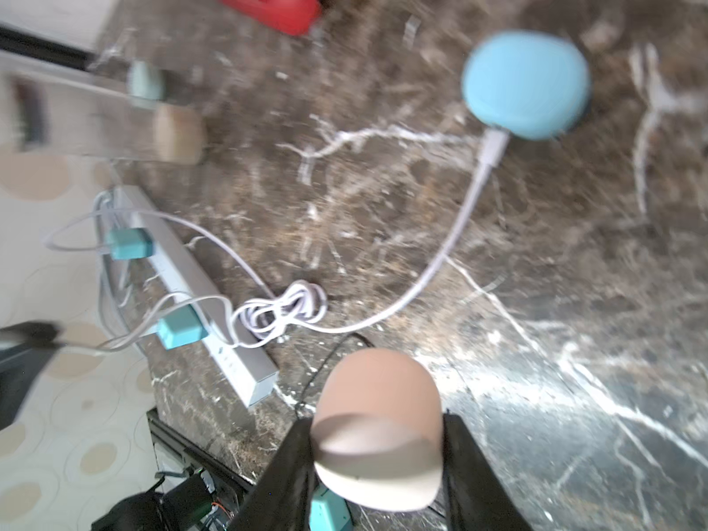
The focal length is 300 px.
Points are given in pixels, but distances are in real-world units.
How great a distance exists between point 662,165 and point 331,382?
17.2 cm

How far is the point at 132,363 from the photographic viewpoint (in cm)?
72.6

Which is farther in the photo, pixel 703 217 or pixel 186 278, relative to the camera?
pixel 186 278

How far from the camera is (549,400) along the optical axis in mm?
173

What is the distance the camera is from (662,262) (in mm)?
132

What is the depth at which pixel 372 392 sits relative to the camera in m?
0.082

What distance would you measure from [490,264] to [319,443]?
147mm

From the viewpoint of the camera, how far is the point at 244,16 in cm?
30.4

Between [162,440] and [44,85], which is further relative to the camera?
[162,440]

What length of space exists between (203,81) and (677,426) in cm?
49.9

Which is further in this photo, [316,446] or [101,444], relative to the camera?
[101,444]

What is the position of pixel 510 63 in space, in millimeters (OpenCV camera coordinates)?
(76, -91, 137)

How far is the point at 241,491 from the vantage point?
471mm

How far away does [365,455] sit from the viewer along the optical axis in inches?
3.18

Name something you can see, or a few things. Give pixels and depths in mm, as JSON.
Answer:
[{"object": "pink bluetooth headset case", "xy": [378, 426], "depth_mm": 77}]

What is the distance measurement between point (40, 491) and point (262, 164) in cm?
76.2

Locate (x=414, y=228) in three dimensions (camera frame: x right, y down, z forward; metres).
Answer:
(0.046, -0.025, 0.216)

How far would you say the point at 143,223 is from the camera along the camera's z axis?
478 millimetres
